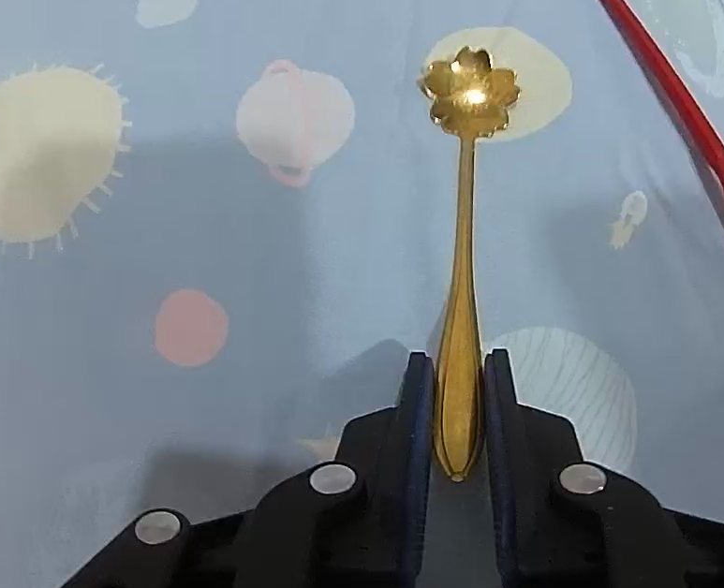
Measured from the camera, the spot at (303, 302) is 14.2 cm away.
In the depth comparison of the flower-shaped bowl located at (472, 93) and the spot at (583, 374), the closer one is the spot at (583, 374).
A string stretched from the spot at (619, 438) to the flower-shaped bowl located at (472, 93) would measure 10.5 cm.
From the lens, the spot at (587, 487) is about 7.6 cm away.
The spot at (215, 84) sits deeper in the scene than the spot at (686, 443), by 3.9 cm.
The depth of the spot at (275, 251) is 14.7 cm.
The range from the camera to the spot at (619, 438) is 12.8 cm.
